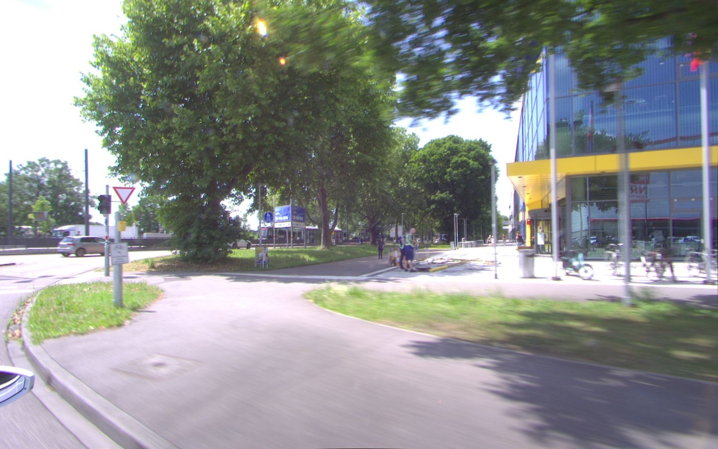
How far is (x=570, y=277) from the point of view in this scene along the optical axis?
44.0 feet

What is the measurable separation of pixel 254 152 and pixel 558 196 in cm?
1365

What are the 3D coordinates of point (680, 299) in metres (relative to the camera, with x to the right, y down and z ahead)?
(7.76, 1.57, 8.88)

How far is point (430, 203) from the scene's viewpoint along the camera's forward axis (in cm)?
5625

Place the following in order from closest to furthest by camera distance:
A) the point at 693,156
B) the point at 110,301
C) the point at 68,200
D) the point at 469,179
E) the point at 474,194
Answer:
the point at 110,301, the point at 693,156, the point at 469,179, the point at 474,194, the point at 68,200

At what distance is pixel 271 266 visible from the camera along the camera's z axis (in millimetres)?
21484

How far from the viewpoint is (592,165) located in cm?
1830

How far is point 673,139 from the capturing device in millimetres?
17166

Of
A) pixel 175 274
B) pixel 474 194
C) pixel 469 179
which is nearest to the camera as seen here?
pixel 175 274

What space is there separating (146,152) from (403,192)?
4383cm

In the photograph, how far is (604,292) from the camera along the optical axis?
32.7 ft

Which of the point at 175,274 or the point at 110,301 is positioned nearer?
the point at 110,301

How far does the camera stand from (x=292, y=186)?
2848 centimetres

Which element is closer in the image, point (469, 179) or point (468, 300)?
point (468, 300)

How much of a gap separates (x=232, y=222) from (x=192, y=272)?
14.9ft

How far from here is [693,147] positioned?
16888 mm

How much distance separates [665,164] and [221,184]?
72.4 feet

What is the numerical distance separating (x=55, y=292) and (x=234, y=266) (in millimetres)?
10246

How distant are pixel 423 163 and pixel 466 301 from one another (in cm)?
5604

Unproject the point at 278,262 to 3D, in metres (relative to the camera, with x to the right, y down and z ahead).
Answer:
(-5.23, 1.91, 23.84)

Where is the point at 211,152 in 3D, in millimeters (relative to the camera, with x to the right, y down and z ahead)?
(-7130, -3651, 17644)

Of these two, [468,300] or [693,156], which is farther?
[693,156]

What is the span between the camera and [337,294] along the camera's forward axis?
318 inches
